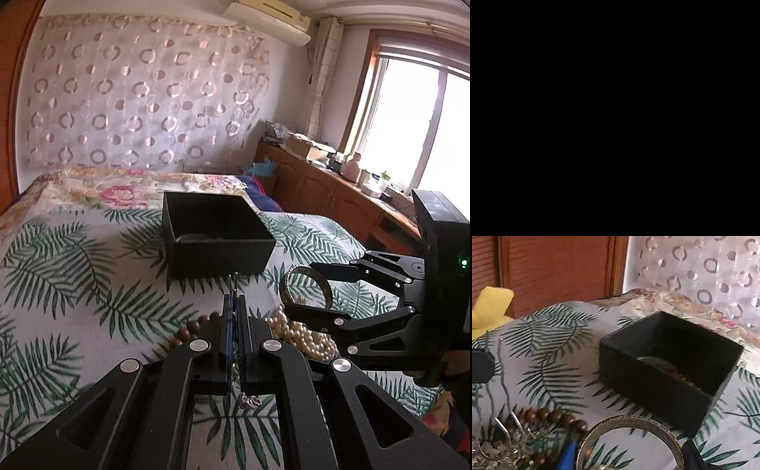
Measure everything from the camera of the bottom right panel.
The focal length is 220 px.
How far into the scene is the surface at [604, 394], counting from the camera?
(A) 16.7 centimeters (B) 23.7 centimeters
B
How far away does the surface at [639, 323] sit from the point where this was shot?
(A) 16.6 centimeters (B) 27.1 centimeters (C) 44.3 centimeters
B
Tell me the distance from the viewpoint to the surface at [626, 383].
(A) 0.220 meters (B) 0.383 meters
A
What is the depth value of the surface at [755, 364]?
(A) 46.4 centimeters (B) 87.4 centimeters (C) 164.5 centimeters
B
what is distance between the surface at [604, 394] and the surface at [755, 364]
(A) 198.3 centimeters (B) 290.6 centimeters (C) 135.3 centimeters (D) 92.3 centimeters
D
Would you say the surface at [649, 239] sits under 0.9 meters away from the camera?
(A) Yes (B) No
B
